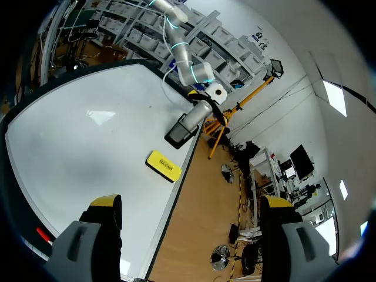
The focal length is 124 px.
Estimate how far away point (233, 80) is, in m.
1.73
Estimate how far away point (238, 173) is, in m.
2.40
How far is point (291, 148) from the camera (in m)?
2.55
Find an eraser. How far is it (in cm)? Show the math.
Position in the image: (164, 164)
Edges: (148, 155), (179, 177)
Size in the image = sqrt((179 - 148)^2 + (177 - 155)^2) = 38 px
True size: about 11.4 cm
Depth = focal length * true size / size in the image = 124 * 11.4 / 38 = 37.2 cm
